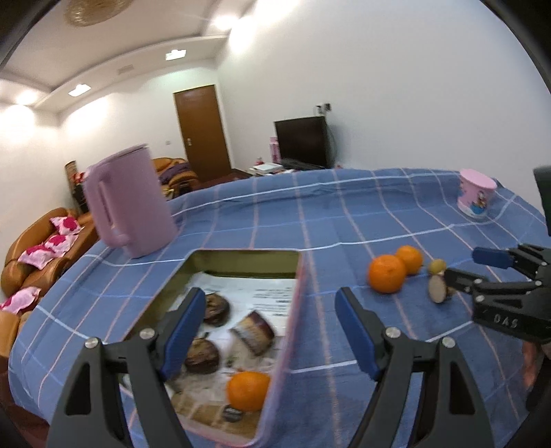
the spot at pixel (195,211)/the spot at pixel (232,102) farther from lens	the spot at pixel (232,102)
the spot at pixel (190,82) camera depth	10.5 ft
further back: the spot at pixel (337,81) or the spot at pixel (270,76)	the spot at pixel (270,76)
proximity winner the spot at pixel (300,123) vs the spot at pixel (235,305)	the spot at pixel (235,305)
